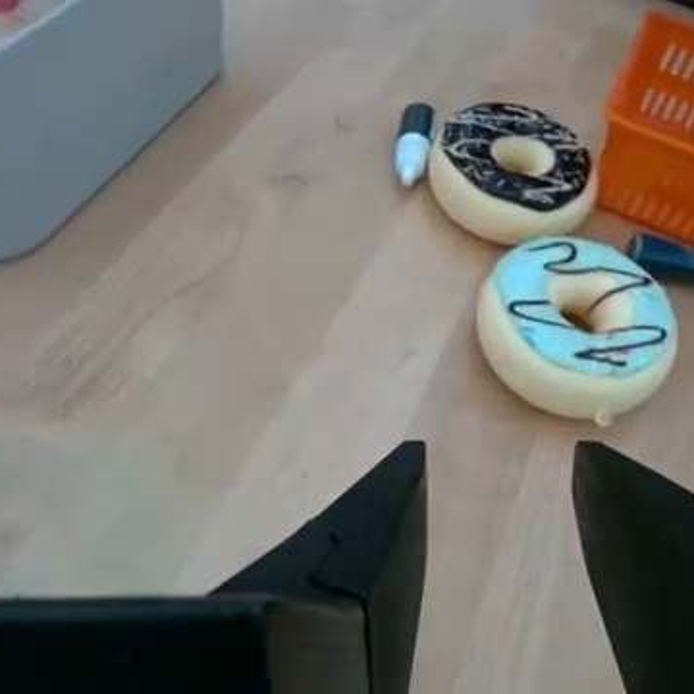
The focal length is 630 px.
If the fingers spread to 34mm, is the chocolate donut near (511, 166) narrow enough for them? True or false?
false
Please say which way the chocolate donut near (511, 166) must be moved horizontally for it to be centred in this photo.
left
